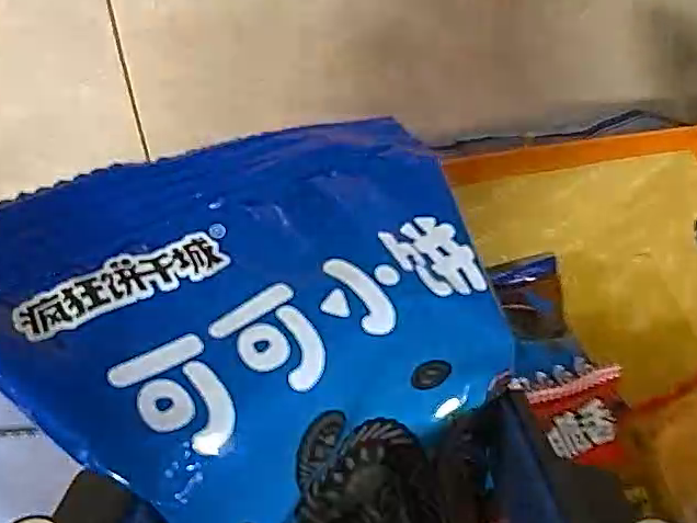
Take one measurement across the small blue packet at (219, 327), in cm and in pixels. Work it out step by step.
Actual size ≈ 5.8 cm
Edge pixels: (151, 163), (295, 508)
Size in pixels = √((295 - 151)² + (508 - 163)²) = 374 px
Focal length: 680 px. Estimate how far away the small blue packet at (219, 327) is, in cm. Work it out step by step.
Depth = focal length × actual size / size in pixels = 680 × 5.8 / 374 = 10.5 cm
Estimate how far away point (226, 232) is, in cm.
10.3
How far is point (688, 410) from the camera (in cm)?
33.8
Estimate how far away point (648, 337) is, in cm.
38.6
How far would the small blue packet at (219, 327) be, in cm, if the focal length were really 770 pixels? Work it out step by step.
Depth = focal length × actual size / size in pixels = 770 × 5.8 / 374 = 11.9 cm
